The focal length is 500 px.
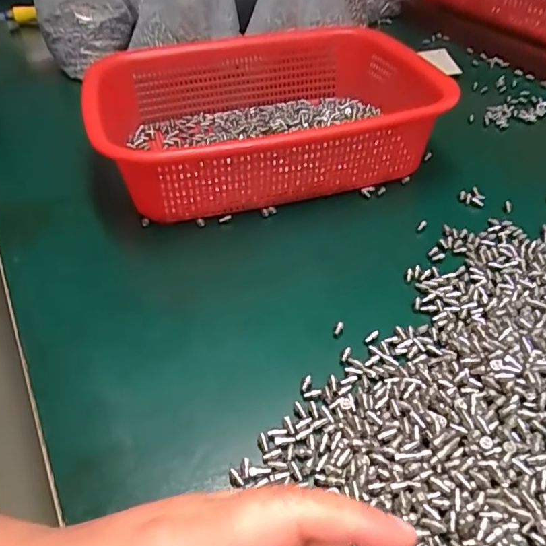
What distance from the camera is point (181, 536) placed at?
160 millimetres

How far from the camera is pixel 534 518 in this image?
21.7 centimetres

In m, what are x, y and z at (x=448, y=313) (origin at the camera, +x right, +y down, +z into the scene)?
(0.110, 0.025, 0.312)

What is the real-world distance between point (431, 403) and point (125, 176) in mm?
248

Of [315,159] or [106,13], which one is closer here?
[315,159]

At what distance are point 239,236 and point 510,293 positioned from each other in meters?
0.20

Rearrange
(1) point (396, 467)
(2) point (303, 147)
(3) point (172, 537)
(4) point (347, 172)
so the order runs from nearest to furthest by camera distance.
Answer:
(3) point (172, 537) → (1) point (396, 467) → (2) point (303, 147) → (4) point (347, 172)

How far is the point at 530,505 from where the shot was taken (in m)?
0.22

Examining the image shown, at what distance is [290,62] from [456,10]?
29.0 centimetres

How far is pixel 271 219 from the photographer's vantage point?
402mm

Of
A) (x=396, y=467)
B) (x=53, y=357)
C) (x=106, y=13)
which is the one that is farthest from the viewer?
(x=106, y=13)

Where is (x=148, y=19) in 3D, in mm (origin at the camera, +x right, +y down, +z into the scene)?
(-145, -296, 576)

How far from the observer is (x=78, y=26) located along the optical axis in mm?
611

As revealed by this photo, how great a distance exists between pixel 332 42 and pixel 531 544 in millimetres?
461

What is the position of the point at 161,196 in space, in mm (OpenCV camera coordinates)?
(-83, -57, 368)

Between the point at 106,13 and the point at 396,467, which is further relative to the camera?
the point at 106,13

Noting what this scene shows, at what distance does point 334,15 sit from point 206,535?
1.725ft

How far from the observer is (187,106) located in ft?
1.68

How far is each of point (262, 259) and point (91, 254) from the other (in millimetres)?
130

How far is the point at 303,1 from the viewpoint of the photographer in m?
0.51

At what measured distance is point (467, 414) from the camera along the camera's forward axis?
0.25m

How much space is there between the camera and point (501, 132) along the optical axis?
49.2 centimetres

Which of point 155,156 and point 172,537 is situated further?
point 155,156
